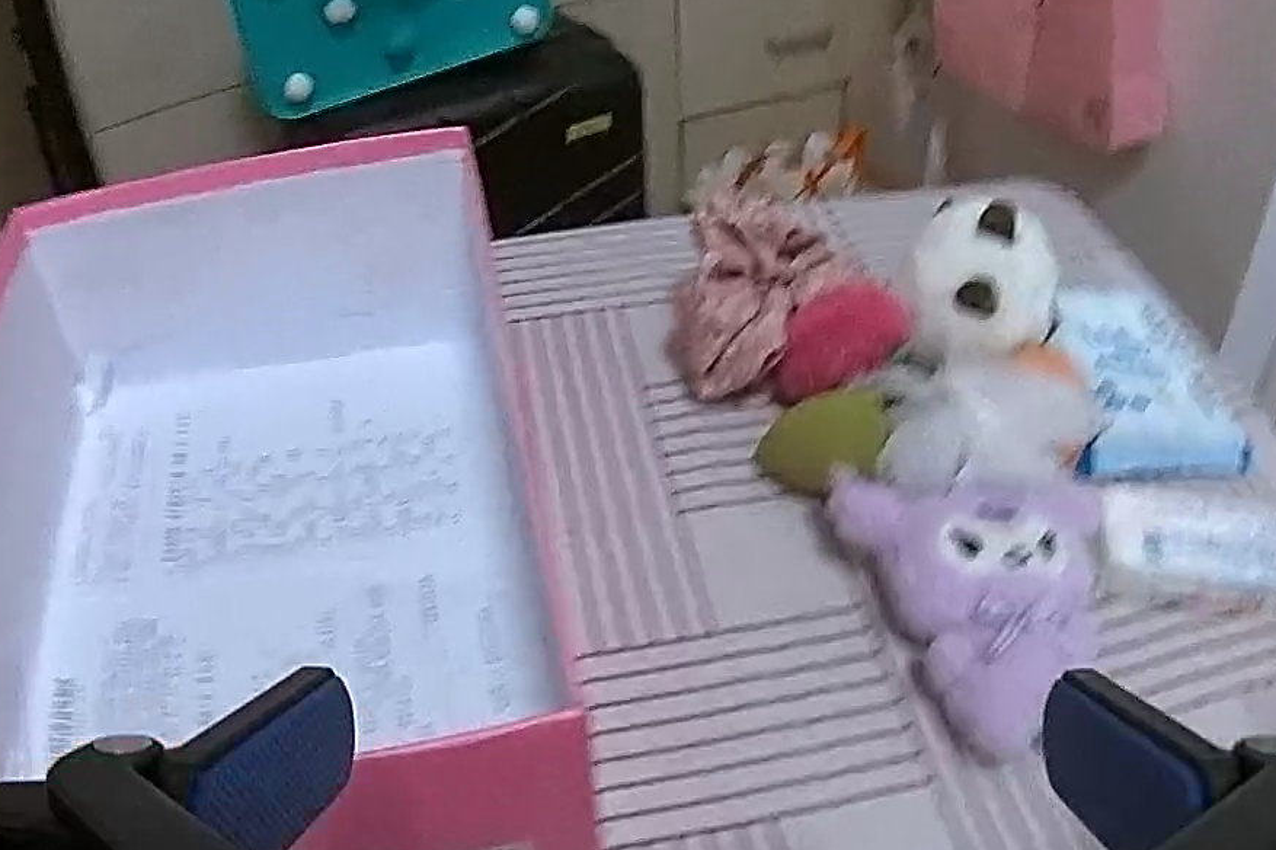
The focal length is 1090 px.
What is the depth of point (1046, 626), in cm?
34.4
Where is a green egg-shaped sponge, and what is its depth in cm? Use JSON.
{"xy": [834, 430], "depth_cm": 41.0}
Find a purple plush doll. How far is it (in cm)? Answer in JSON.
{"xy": [987, 574], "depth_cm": 35.4}
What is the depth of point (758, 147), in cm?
145.0
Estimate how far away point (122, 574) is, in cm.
38.8
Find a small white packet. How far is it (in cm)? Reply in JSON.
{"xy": [1173, 542], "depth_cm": 38.2}
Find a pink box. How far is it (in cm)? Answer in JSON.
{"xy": [220, 443], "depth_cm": 44.5}
